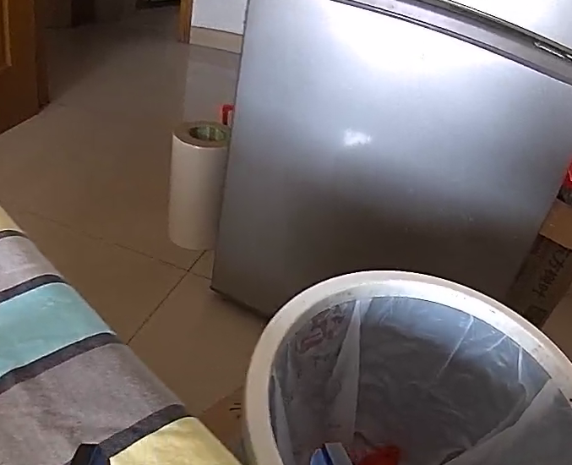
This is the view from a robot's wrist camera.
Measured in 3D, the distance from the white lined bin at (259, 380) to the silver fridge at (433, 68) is 50.4cm.
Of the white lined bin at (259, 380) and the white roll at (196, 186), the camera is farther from the white roll.
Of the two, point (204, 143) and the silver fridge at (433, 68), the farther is point (204, 143).
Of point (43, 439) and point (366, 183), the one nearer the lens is point (43, 439).
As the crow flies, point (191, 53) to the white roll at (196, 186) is 158.3cm.
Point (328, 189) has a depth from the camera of 76.9cm.
